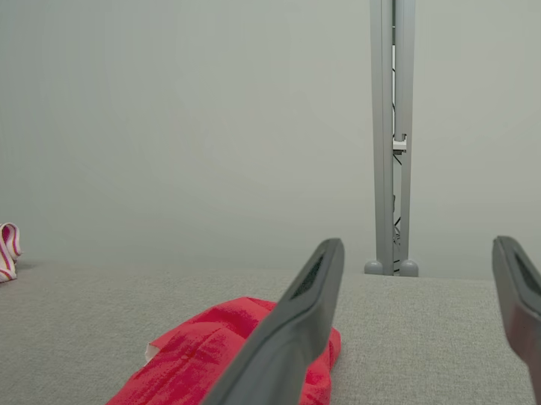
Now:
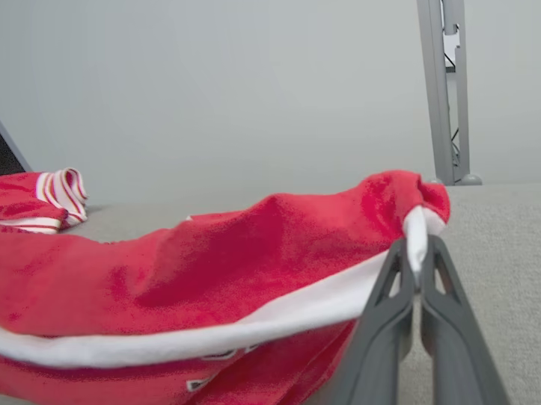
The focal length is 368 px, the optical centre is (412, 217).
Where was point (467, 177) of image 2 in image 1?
[404, 262]
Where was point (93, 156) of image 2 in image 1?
[27, 204]
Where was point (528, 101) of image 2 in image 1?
[462, 202]
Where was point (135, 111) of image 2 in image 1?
[84, 166]
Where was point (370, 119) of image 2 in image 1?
[320, 201]
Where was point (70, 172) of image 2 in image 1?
[8, 227]
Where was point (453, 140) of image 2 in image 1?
[396, 225]
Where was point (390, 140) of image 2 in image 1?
[337, 221]
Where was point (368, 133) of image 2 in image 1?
[317, 213]
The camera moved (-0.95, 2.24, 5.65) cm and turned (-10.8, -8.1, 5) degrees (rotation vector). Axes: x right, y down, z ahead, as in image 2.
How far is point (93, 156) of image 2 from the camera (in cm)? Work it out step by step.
In image 1: (27, 204)
Lens distortion: too large to triangulate
Estimated depth ~ 80.9 cm
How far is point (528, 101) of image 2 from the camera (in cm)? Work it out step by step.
In image 1: (462, 202)
Lens distortion: small
With the camera's turn undone = (462, 202) rotated by (10.8, 8.1, -5) degrees = (514, 123)
Shift in y = 123 - 101 = 22 px
Pixels from centre = 123 - 217 = -94 px
Depth = (focal length * move down - pixels from centre * move ahead) / shift = (368 * 2.24 - (-94) * 5.65) / 22 = (824.32 - (-531.1)) / 22 = 1355.42 / 22 = 61.6 cm
